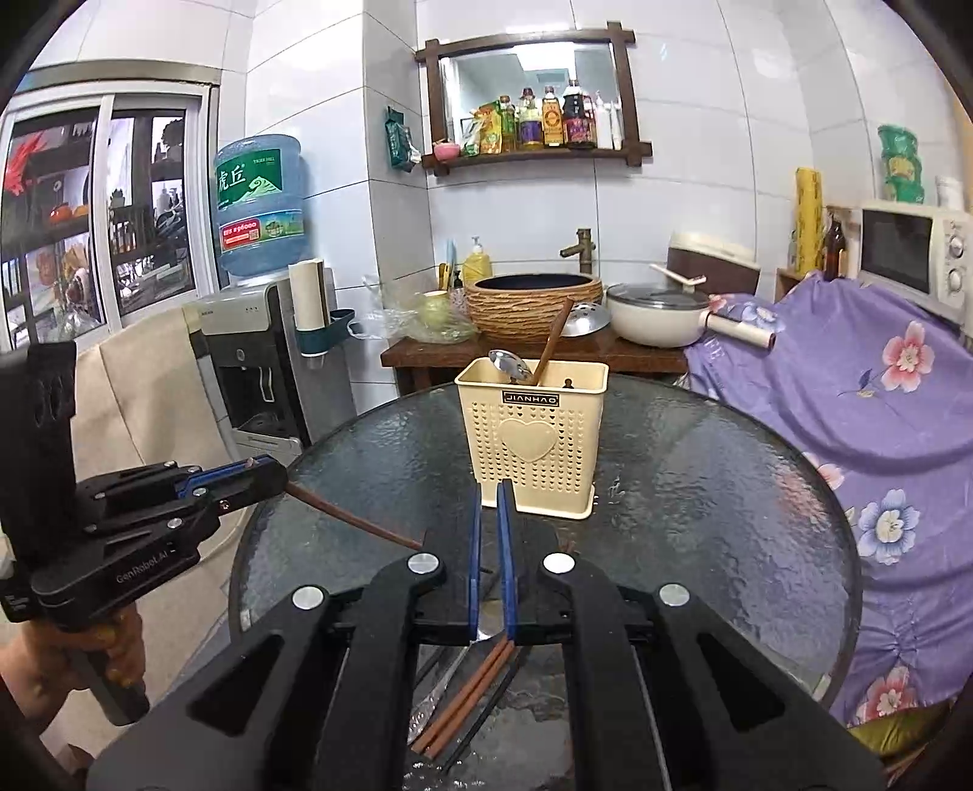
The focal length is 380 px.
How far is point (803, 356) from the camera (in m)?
0.626
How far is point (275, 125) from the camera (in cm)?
83.2
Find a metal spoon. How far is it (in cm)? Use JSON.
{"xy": [435, 694], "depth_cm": 21.5}
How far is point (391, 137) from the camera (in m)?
0.898
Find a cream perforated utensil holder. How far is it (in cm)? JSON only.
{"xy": [536, 448], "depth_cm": 36.5}
